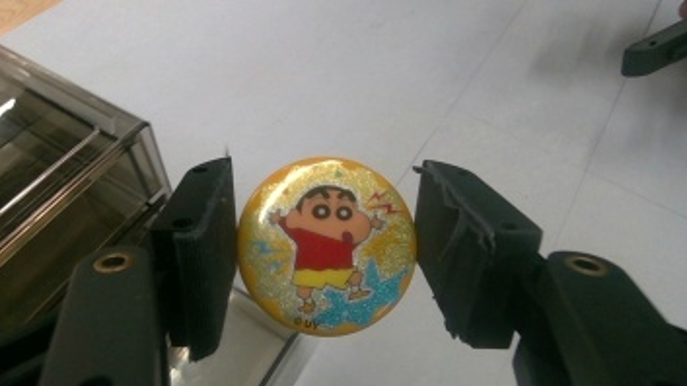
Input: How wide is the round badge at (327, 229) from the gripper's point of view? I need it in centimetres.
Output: approximately 3.9 cm
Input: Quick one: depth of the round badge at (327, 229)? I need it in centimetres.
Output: approximately 9.2 cm
